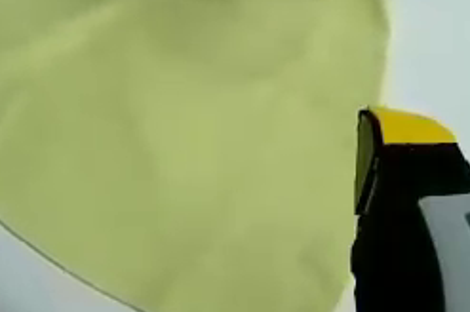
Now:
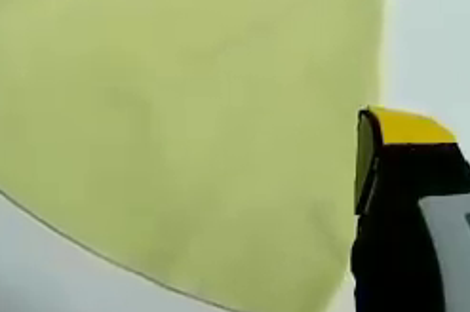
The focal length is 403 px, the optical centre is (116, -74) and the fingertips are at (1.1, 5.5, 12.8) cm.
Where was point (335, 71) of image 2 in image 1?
[336, 110]
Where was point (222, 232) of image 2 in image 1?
[216, 266]
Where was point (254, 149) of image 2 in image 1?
[251, 186]
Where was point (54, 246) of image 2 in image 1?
[51, 276]
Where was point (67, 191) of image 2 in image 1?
[65, 222]
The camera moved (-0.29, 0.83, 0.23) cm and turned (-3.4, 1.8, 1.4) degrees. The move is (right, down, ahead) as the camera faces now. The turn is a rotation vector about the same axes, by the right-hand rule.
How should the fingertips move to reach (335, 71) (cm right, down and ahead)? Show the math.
Match in image 1: (336, 110)
Lens distortion: too large to triangulate
Estimated depth ≈ 18.7 cm
Right of the camera ≈ 12.0 cm
Down from the camera ≈ 8.0 cm
From the fingertips = (right, down, depth) - fingertips = (12.0, 8.0, 18.7) - (1.1, 5.5, 12.8) = (10.9, 2.5, 5.9) cm
Would the fingertips close on that exact spot? no
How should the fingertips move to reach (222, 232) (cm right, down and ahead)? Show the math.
Match in image 1: (216, 266)
Lens distortion: too large to triangulate
Estimated depth ≈ 13.8 cm
Right of the camera ≈ 4.7 cm
Down from the camera ≈ 13.8 cm
From the fingertips = (right, down, depth) - fingertips = (4.7, 13.8, 13.8) - (1.1, 5.5, 12.8) = (3.6, 8.3, 1.0) cm
Would the fingertips close on that exact spot? no
